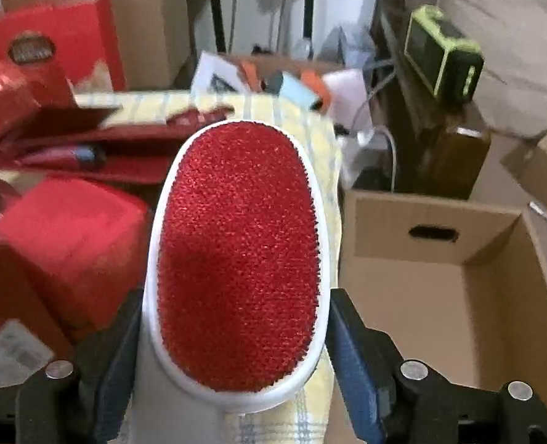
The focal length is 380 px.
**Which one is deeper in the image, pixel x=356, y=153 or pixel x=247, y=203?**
pixel x=356, y=153

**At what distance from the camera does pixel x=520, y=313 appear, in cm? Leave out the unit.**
37.6

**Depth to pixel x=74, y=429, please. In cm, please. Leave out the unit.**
6.1

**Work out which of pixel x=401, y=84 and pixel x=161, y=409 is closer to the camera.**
pixel x=161, y=409

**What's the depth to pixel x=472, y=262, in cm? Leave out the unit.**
48.3

